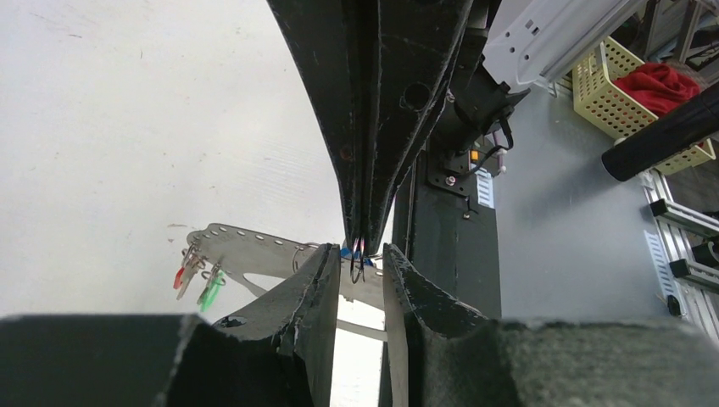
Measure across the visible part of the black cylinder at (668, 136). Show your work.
True size ~ 6.5 cm
Edges: (658, 119), (678, 152)
Size in the image = sqrt((678 - 658)**2 + (152 - 119)**2) = 39 px
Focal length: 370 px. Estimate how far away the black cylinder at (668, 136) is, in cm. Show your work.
Distance = focal length * true size / size in the image = 370 * 6.5 / 39 = 61.7 cm
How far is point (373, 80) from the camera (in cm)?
10.6
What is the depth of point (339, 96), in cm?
10.8
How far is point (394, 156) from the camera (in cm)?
12.2
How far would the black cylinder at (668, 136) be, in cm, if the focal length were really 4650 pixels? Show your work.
Distance = focal length * true size / size in the image = 4650 * 6.5 / 39 = 775.0 cm
